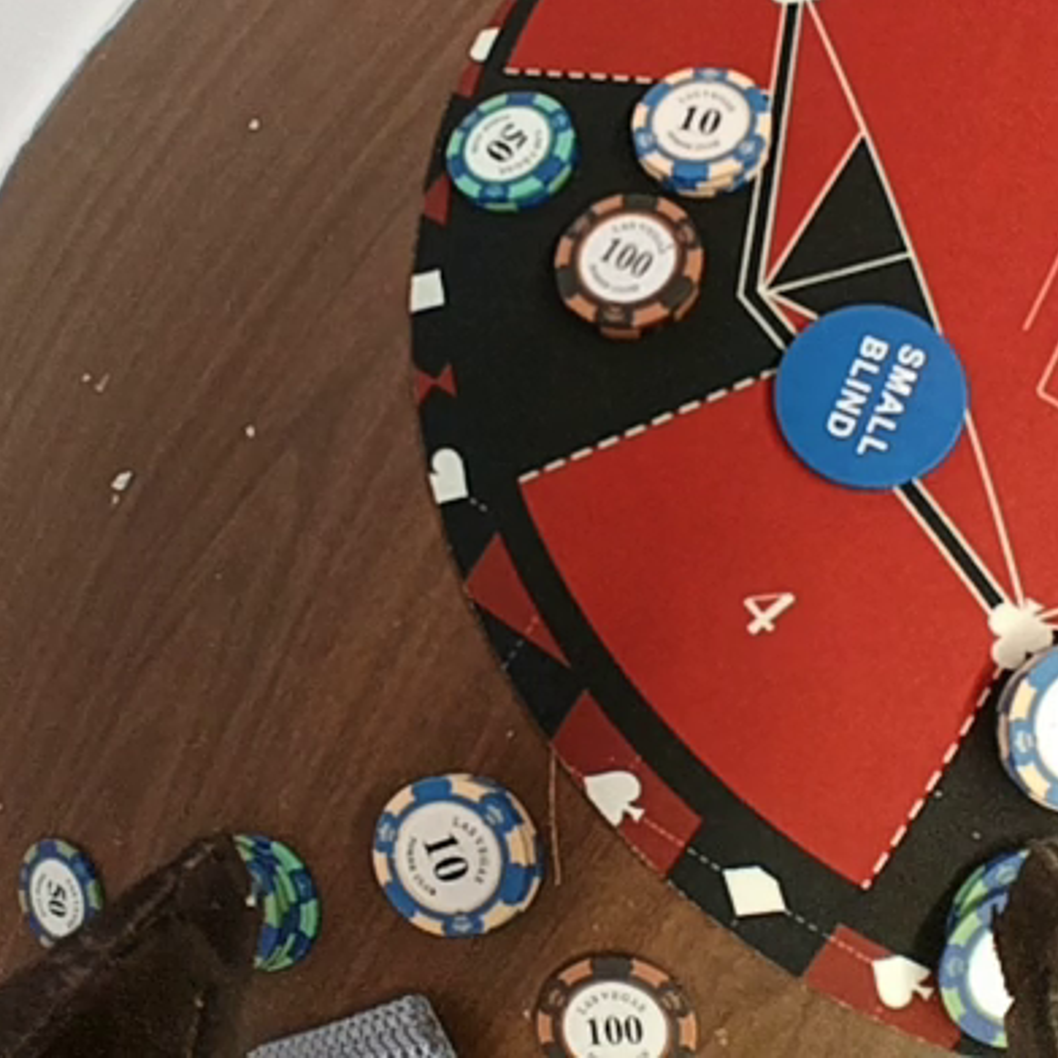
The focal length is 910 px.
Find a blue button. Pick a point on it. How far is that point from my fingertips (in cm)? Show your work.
Where the fingertips would meet: at (627, 908), depth ≈ 9.3 cm
Blue button: at (872, 396), depth ≈ 22.2 cm
Forward = object depth - fingertip depth = 22.2 - 9.3 = 12.9 cm
Right of the fingertips ≈ 6.3 cm
Down from the fingertips ≈ -6.3 cm
Straight-line distance = √(forward² + right² + down²) = √(12.9² + 6.3² + (-6.3)²) = 15.7 cm
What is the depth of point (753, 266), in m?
0.243
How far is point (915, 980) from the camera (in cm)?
18.1
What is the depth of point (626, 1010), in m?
0.193
